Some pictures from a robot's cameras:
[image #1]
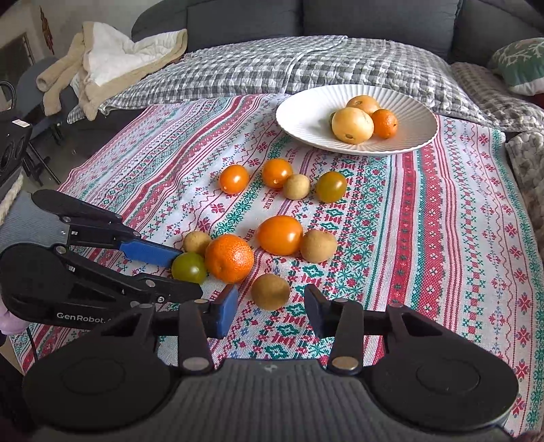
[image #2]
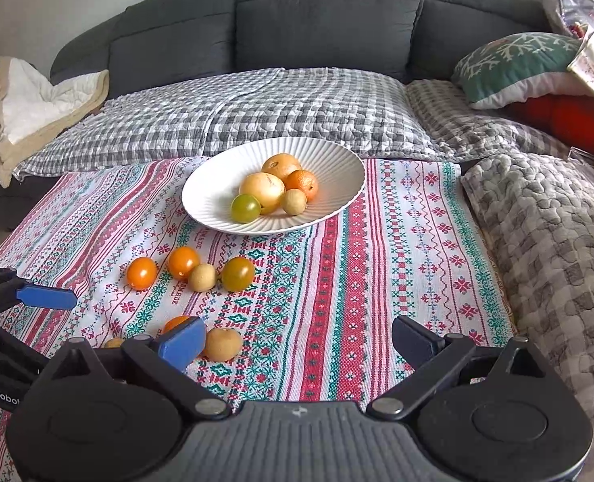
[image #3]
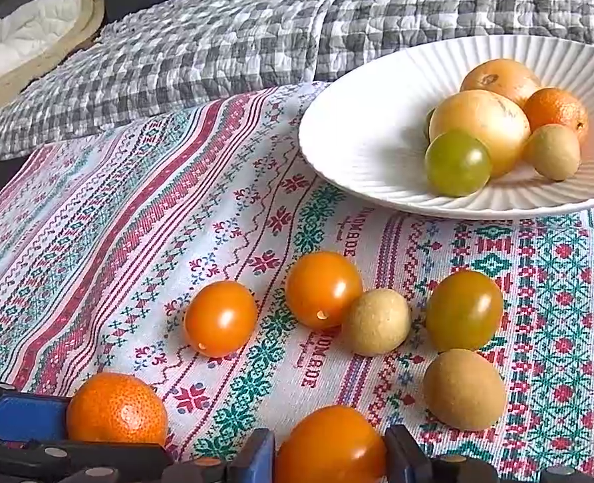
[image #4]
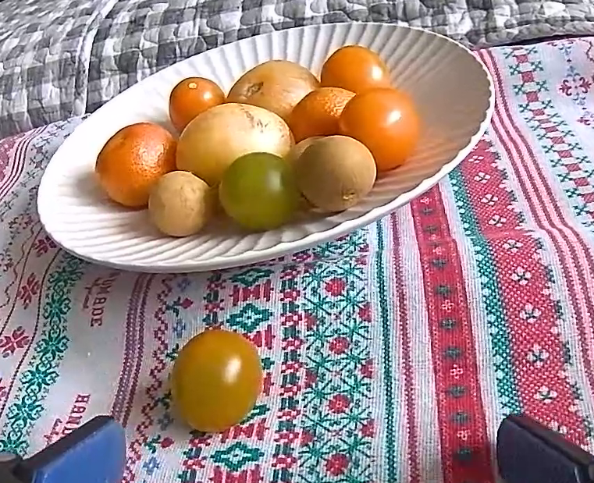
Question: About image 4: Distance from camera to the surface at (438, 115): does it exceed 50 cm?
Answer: no

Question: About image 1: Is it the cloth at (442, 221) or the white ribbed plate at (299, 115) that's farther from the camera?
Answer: The white ribbed plate is deeper.

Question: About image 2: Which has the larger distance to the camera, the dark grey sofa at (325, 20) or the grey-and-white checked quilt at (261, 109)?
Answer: The dark grey sofa is the farther one.

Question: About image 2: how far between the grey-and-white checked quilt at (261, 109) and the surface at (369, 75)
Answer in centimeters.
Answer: approx 40.2 cm

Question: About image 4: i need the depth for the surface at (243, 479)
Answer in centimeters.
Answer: 16.2 cm.

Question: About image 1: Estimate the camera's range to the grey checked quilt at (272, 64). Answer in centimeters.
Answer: Roughly 42.6 cm from the viewpoint.

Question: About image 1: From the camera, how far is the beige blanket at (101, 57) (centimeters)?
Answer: It's 86.0 cm away.

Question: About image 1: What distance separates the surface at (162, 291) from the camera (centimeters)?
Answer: Roughly 15.1 cm from the viewpoint.

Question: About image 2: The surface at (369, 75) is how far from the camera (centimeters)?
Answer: Close to 70.1 cm.

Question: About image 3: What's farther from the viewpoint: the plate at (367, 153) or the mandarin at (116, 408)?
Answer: The plate is farther.

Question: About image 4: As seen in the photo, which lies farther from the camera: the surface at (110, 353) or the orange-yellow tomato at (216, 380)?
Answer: The surface at (110, 353) is further.

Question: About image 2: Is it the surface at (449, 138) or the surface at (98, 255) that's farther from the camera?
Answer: The more distant is the surface at (449, 138).

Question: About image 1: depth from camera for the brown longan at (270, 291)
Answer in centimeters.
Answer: 16.7 cm from the camera.

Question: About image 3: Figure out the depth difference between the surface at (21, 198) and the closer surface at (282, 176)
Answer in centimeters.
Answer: by 18.2 cm

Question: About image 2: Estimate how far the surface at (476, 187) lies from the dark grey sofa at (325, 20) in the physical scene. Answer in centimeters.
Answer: My estimate is 70.6 cm.

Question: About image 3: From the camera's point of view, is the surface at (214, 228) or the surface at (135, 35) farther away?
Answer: The surface at (135, 35) is farther.

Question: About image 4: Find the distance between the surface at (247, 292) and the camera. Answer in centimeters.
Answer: Approximately 21.0 cm.

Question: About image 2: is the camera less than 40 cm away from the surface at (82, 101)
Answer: no

